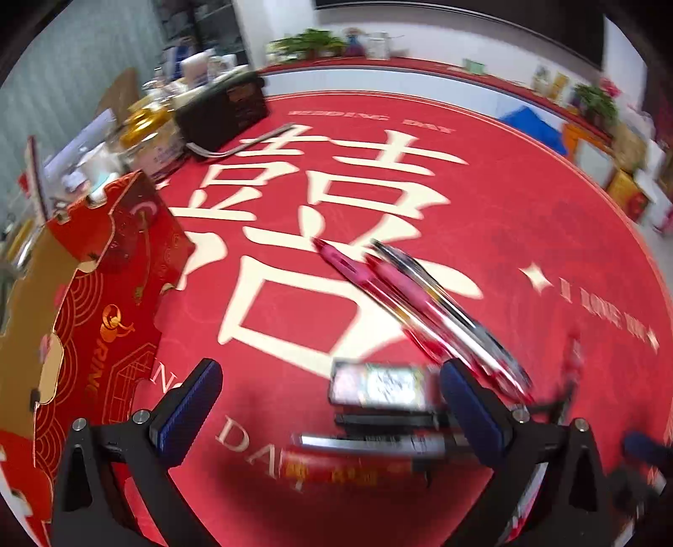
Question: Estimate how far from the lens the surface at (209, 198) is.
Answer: 247 mm

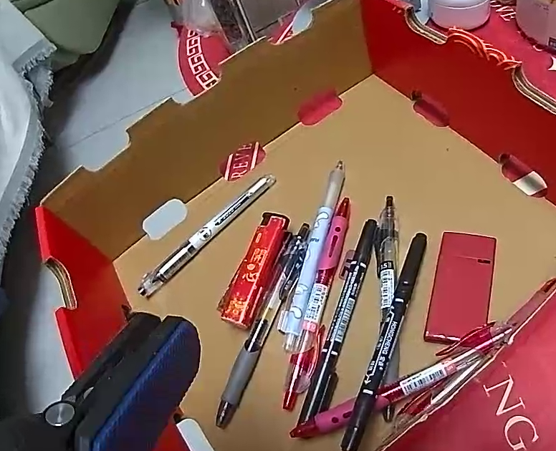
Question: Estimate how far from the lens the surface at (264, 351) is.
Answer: 266 mm

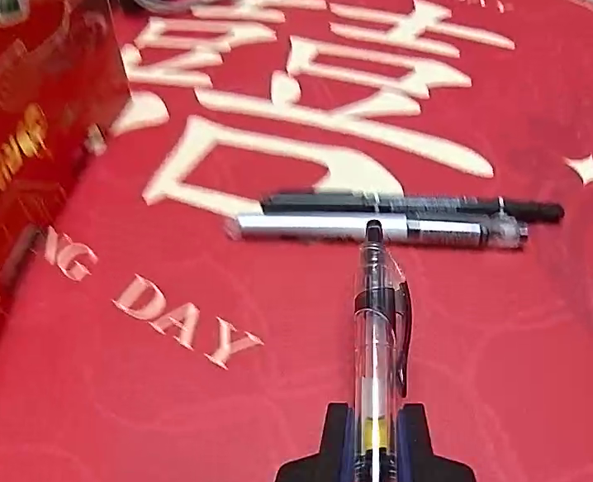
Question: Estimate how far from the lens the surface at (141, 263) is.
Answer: 223 mm

